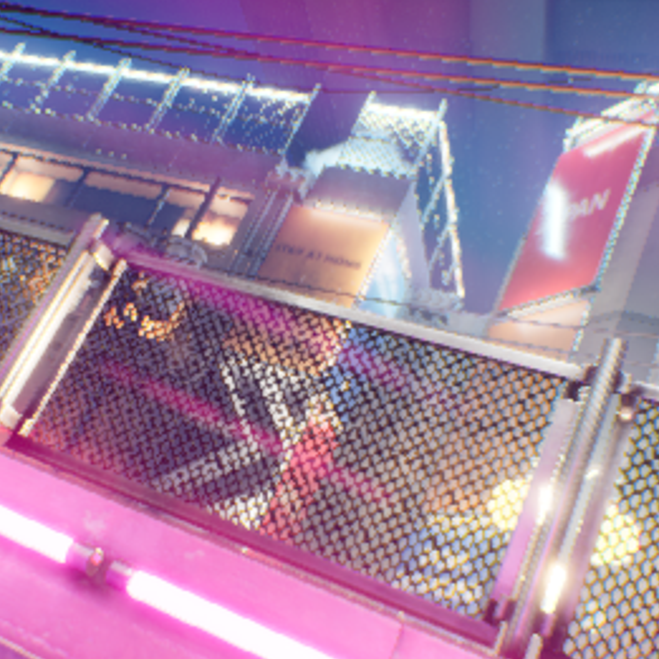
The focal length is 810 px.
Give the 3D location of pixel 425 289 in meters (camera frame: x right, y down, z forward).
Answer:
(2.52, -1.00, 22.73)

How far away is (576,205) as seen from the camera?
17.4 m

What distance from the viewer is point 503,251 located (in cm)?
4207

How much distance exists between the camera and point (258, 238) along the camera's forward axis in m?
20.6

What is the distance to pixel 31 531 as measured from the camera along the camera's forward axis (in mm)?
2649

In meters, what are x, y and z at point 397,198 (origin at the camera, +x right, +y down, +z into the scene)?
(1.56, -3.13, 20.37)

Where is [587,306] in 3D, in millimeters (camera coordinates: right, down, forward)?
(4557, -330, 15148)

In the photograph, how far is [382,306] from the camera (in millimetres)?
20682

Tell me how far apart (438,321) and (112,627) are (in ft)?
65.1

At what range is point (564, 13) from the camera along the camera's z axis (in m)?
30.6

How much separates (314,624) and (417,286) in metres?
21.1

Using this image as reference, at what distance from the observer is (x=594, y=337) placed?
1480cm

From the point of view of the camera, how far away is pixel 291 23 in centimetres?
3678

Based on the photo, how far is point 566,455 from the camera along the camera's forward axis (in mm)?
2974
